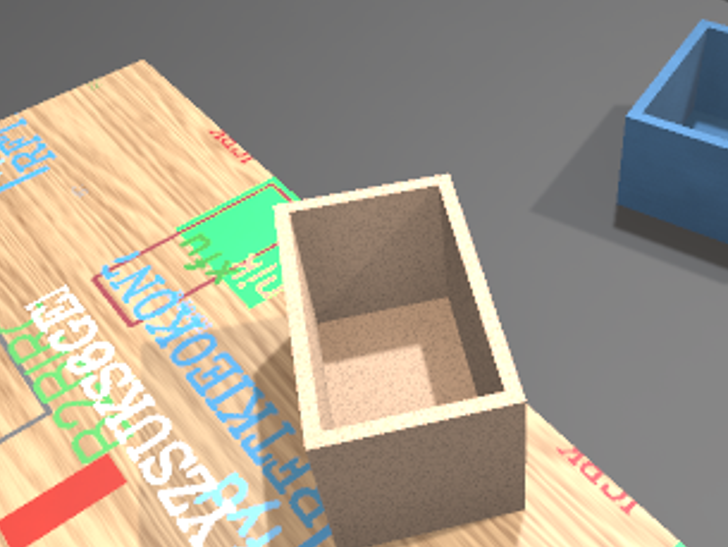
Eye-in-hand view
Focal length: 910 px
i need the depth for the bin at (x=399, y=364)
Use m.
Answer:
0.446 meters.
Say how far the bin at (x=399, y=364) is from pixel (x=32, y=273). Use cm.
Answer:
21.8 centimeters.
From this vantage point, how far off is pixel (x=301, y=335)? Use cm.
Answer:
36.5 centimeters.
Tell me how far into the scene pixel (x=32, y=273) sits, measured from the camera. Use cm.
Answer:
52.7 centimeters.
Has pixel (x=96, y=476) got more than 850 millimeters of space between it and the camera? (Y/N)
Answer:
N.
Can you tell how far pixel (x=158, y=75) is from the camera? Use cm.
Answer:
65.0 centimeters.
